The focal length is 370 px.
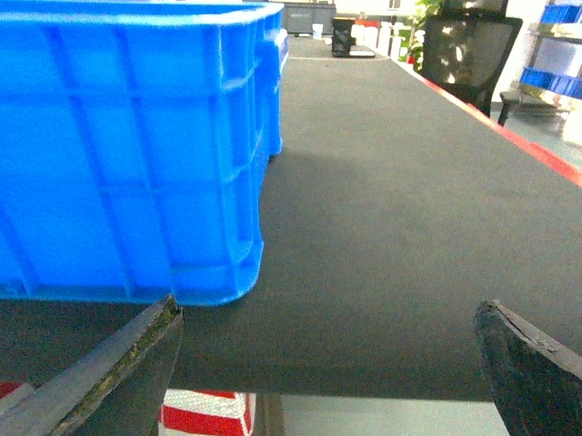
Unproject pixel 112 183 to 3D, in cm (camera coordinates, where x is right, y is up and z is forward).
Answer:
(-9.4, 2.2, 18.4)

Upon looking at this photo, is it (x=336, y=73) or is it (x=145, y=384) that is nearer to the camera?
(x=145, y=384)

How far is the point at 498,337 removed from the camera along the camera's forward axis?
91 mm

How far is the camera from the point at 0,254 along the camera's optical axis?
20.6 centimetres

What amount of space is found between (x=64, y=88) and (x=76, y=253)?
0.098m

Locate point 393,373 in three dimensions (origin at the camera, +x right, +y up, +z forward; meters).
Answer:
(0.057, -0.088, 0.215)

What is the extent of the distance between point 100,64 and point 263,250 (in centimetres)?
17.6

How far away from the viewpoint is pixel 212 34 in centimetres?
15.1

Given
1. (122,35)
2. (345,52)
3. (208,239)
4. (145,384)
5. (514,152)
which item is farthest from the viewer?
(345,52)

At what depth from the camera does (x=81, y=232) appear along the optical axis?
20.0cm

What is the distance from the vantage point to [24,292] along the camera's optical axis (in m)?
0.224

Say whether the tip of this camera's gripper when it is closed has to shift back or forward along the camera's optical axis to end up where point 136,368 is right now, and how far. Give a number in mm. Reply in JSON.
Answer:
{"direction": "back", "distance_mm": 25}

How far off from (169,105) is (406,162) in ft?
1.222

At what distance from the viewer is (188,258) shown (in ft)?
0.715

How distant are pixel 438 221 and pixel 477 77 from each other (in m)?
2.147

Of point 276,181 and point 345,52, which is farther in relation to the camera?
point 345,52

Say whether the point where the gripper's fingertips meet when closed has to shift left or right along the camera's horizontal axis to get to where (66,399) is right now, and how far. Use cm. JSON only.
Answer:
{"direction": "left", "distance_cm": 4.9}

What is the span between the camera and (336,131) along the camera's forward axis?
594mm

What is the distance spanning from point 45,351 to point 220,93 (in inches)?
7.03

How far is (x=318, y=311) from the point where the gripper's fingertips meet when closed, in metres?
0.145

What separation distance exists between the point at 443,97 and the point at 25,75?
87.3 centimetres

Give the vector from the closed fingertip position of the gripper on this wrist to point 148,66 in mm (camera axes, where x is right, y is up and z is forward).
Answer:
(-72, 90, 53)

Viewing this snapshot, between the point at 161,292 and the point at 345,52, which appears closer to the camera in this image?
the point at 161,292

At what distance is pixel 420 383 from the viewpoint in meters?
0.214

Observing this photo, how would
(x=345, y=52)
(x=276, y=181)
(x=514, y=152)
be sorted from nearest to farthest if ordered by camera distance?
1. (x=276, y=181)
2. (x=514, y=152)
3. (x=345, y=52)

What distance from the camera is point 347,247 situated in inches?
11.85

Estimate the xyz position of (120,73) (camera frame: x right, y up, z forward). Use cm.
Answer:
(-7.4, 6.4, 15.2)
